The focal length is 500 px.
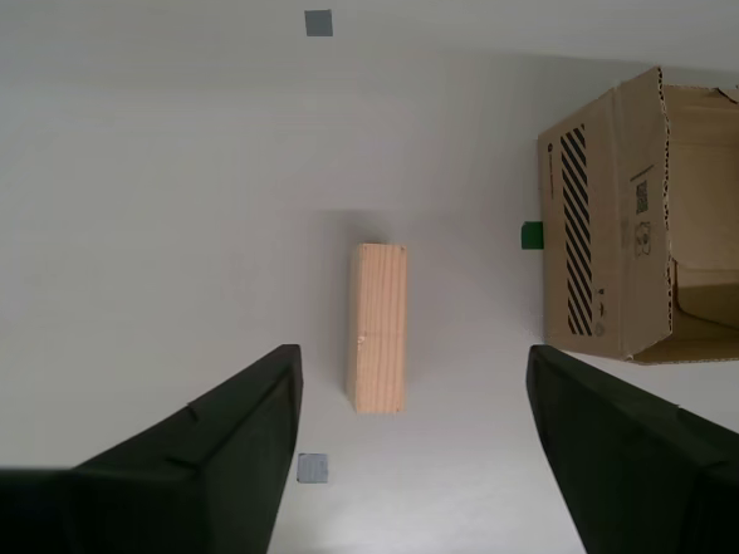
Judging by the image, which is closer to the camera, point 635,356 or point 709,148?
point 635,356

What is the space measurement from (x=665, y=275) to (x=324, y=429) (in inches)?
10.89

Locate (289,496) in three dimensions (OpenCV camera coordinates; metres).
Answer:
(-0.066, 0.183, 0.406)

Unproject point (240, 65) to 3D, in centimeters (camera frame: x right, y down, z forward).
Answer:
(-10.9, -17.8, 41.8)

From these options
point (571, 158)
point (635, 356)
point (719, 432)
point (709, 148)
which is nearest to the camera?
point (719, 432)

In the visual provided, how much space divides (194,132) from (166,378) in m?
0.20

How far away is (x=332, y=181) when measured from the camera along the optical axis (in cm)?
42.6

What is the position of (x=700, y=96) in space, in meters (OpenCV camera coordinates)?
(0.257, -0.140, 0.383)

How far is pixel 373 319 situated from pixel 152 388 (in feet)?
0.62

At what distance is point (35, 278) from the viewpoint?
0.39m

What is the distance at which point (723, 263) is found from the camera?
0.47 m

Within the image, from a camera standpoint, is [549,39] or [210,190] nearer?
[210,190]

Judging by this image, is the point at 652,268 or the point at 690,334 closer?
the point at 652,268

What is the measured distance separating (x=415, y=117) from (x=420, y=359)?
0.21m

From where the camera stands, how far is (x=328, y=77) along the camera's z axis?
0.43 metres

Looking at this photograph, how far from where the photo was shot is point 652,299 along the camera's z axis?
0.30 metres

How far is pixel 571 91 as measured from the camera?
46.2 centimetres

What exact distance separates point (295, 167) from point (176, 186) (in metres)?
0.10

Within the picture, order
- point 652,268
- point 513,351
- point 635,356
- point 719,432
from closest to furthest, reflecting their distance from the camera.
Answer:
1. point 719,432
2. point 652,268
3. point 635,356
4. point 513,351

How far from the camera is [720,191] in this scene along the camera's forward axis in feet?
1.57

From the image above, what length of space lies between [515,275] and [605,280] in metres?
0.10

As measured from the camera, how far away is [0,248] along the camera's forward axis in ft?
1.26

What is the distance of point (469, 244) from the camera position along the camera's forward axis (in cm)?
44.1
